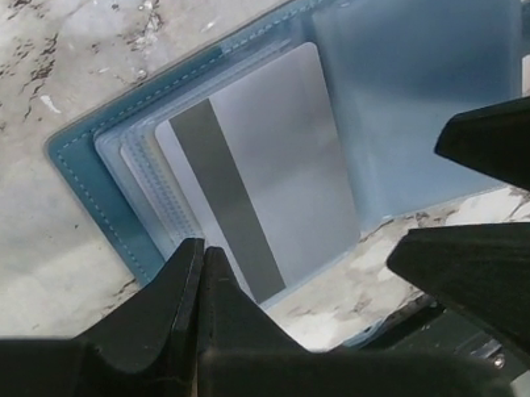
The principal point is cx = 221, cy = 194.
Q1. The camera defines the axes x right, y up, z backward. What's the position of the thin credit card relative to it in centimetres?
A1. [1.0, 1.1, -16.0]

